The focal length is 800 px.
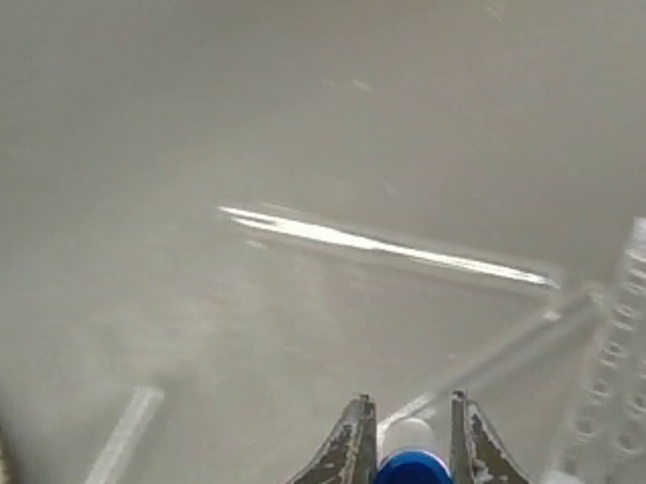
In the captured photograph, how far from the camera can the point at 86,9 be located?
51.9 cm

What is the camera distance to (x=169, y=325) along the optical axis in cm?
42.4

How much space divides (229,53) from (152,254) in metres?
0.127

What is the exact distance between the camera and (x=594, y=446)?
12.48 inches

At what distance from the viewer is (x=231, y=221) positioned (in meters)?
0.438

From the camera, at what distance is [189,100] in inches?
18.71

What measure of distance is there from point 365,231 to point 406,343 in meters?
0.064

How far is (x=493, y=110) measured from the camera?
1.392ft

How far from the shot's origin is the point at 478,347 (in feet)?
1.238

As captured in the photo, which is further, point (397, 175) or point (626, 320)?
point (397, 175)

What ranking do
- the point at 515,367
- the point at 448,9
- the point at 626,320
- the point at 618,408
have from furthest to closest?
the point at 448,9, the point at 515,367, the point at 626,320, the point at 618,408

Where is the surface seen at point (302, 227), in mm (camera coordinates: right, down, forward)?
(-10, -7, 426)

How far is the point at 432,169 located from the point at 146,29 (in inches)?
7.86

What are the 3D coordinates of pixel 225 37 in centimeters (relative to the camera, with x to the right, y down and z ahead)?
(-5.5, -11.8, 48.6)

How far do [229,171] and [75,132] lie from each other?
10.0cm

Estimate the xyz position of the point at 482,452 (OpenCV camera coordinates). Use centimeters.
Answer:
(2.3, 3.1, 11.2)

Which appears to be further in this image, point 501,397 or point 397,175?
point 397,175

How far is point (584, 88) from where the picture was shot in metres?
0.416

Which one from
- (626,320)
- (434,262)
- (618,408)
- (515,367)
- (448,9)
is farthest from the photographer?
(448,9)

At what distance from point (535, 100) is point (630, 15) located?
0.073 meters

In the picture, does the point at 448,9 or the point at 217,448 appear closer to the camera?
the point at 217,448

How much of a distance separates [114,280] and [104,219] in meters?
0.037

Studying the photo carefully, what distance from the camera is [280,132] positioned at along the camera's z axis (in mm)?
451
